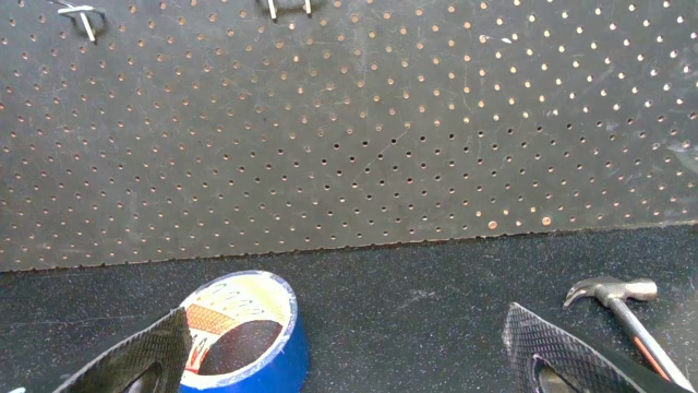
(1) what depth is the spot at pixel (x=86, y=198) at
Solution: 35.1cm
(2) Which is farther from the spot the photo was taken from, the spot at pixel (x=611, y=273) or the spot at pixel (x=128, y=189)?
Solution: the spot at pixel (x=128, y=189)
(3) Which has the lower depth value, the spot at pixel (x=501, y=332) or the spot at pixel (x=158, y=75)?
Solution: the spot at pixel (x=501, y=332)
(4) distance camera the spot at pixel (x=227, y=42)
Solution: 29.2cm
(5) At what distance from the camera does the spot at pixel (x=420, y=281) appear?
Solution: 31.1cm
